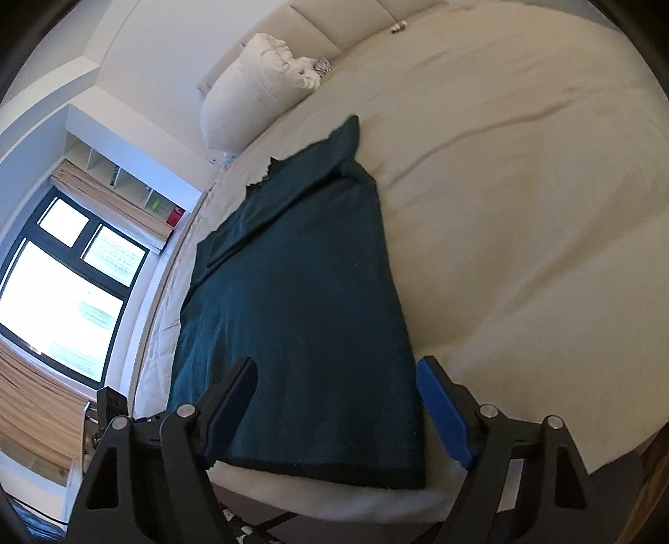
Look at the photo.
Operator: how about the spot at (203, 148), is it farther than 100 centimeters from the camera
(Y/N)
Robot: Y.
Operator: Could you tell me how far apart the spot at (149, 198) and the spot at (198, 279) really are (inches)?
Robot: Looks like 92.7 inches.
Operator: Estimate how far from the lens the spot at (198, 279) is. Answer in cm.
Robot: I'd say 50.1 centimeters.
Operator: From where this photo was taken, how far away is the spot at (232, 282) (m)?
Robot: Its depth is about 0.371 meters.
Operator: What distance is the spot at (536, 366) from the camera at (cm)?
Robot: Depth: 9.4 centimeters.
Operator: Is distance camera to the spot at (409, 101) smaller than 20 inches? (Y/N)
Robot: Y.
